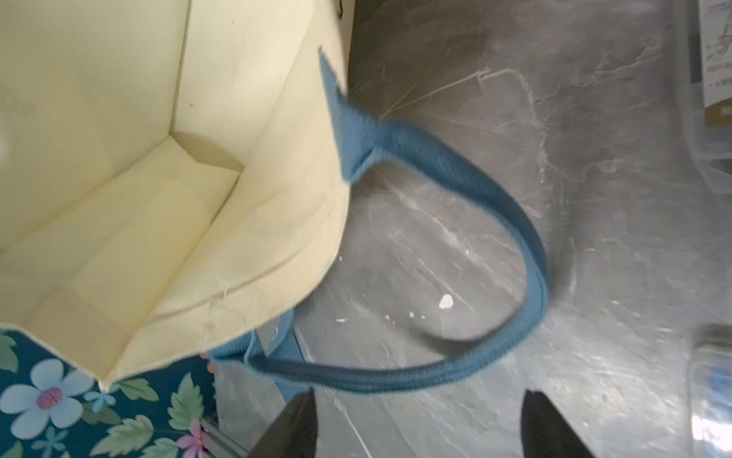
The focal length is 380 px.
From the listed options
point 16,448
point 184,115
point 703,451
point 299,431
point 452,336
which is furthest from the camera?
point 16,448

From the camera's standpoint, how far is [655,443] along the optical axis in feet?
0.539

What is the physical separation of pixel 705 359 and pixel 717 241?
0.152 ft

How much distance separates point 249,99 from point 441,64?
0.161 meters

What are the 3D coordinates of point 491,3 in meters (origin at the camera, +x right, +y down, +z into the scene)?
(0.073, -0.122, 0.204)

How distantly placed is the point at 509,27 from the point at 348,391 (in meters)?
0.284

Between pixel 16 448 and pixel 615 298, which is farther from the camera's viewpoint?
pixel 16 448

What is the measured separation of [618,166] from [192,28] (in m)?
0.298

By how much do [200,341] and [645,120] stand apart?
258 mm

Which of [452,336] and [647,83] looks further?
[452,336]

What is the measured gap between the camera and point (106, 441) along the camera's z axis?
60.0 centimetres

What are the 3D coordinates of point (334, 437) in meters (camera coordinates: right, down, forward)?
(-0.026, 0.177, 0.364)

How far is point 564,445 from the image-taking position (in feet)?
0.240

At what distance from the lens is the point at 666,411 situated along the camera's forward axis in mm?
160

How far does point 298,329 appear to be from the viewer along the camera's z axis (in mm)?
398

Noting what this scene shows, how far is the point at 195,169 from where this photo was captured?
0.339 metres

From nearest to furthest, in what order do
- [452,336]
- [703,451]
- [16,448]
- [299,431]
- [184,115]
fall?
[299,431] → [703,451] → [452,336] → [184,115] → [16,448]

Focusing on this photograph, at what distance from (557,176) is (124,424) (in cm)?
68.4

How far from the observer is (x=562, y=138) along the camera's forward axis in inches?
7.16

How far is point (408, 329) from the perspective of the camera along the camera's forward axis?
0.913 feet

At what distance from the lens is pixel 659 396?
161 mm

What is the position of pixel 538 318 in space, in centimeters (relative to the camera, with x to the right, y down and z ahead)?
(9.3, 4.4, 19.7)

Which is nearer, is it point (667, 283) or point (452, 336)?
point (667, 283)
